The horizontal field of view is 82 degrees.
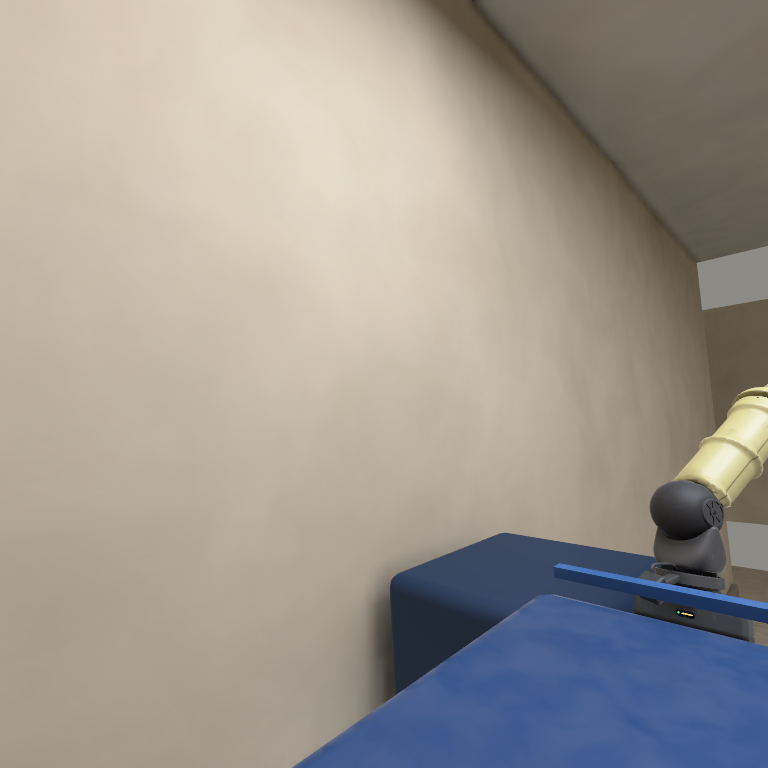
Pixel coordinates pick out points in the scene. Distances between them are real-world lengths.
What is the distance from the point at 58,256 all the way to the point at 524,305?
114.4cm

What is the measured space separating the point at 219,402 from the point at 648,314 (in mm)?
2437

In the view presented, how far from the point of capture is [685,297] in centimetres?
315.5

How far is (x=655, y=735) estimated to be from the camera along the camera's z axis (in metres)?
0.268

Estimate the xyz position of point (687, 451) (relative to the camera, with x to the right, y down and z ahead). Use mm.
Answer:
(1883, 419, 2715)

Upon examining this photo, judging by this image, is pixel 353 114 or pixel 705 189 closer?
pixel 353 114

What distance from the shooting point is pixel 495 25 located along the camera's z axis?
1349 mm

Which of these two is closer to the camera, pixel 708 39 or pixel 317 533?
pixel 317 533

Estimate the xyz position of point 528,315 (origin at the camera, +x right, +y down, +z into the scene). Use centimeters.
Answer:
(43.9, -20.8, 133.0)

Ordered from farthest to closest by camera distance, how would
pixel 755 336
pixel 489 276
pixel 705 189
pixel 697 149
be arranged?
pixel 755 336, pixel 705 189, pixel 697 149, pixel 489 276

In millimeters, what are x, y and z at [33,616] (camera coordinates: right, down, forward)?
(-362, 240, 452)

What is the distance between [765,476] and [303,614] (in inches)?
261.83

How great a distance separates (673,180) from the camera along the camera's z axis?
2.318m

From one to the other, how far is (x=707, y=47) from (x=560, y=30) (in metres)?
0.540

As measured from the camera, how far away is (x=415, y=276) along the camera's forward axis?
37.65 inches

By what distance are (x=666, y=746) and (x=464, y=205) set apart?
110.2 cm

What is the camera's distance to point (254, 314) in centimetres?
66.7

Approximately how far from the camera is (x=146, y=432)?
0.544 meters

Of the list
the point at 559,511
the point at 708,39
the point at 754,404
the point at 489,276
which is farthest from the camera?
the point at 708,39

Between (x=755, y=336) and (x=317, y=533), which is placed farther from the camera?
(x=755, y=336)

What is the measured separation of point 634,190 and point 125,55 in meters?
2.585

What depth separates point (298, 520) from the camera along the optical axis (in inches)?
27.06

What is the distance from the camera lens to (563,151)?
1.678m
